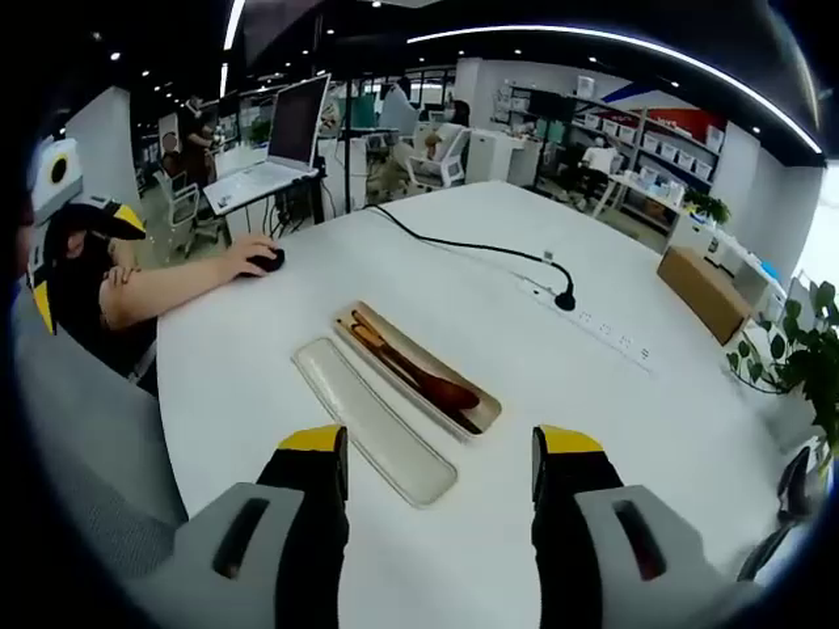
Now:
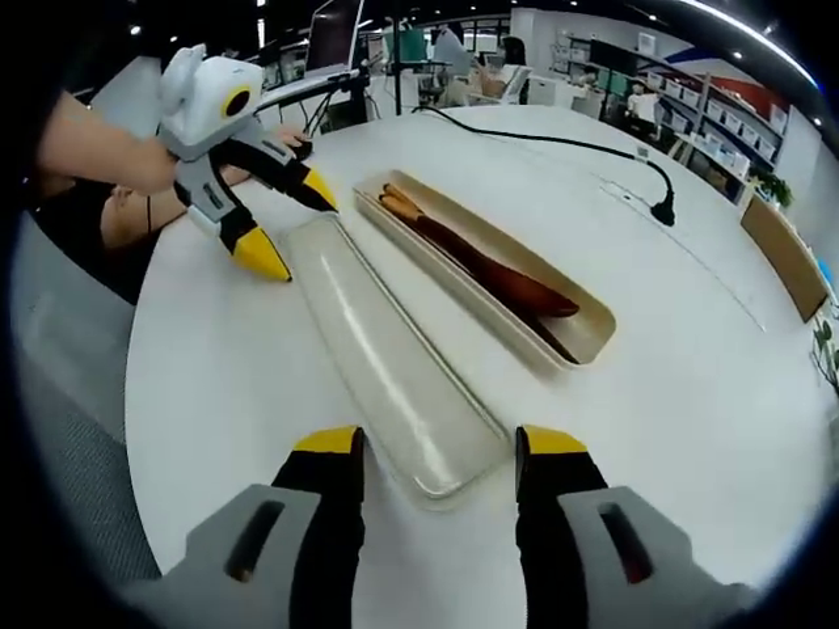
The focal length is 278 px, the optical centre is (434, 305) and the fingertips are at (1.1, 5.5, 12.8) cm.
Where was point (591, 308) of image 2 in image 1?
[489, 399]
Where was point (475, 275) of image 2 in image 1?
[418, 385]
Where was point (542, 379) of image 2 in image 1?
[460, 441]
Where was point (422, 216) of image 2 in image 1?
[383, 344]
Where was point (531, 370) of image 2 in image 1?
[454, 437]
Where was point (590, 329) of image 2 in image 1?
[489, 409]
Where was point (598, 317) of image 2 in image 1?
[491, 405]
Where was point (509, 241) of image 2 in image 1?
[438, 362]
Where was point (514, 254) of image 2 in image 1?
[442, 370]
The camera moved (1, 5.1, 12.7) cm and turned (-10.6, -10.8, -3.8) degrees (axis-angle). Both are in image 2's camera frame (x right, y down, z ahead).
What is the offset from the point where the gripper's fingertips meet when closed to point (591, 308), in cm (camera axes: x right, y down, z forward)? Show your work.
In image 1: (489, 399)
Lens distortion: too large to triangulate
Depth by eye ≈ 14.2 cm
Right of the camera ≈ 9.1 cm
Down from the camera ≈ 0.2 cm
From the fingertips = (right, down, depth) - fingertips = (9.1, 0.2, 14.2) - (1.1, 5.5, 12.8) = (8.0, -5.3, 1.4) cm
Is that point where the fingertips would close? no
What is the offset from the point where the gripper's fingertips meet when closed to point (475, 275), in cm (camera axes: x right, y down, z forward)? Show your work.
In image 1: (418, 385)
Lens distortion: too large to triangulate
Depth by eye ≈ 17.3 cm
Right of the camera = (x - centre x) · depth / focal length = (475 - 434) · 17.3 / 278 = 2.6 cm
Down from the camera = (y - centre y) · depth / focal length = (275 - 305) · 17.3 / 278 = -1.9 cm
From the fingertips = (right, down, depth) - fingertips = (2.6, -1.9, 17.3) - (1.1, 5.5, 12.8) = (1.5, -7.4, 4.5) cm
Is that point where the fingertips would close? no
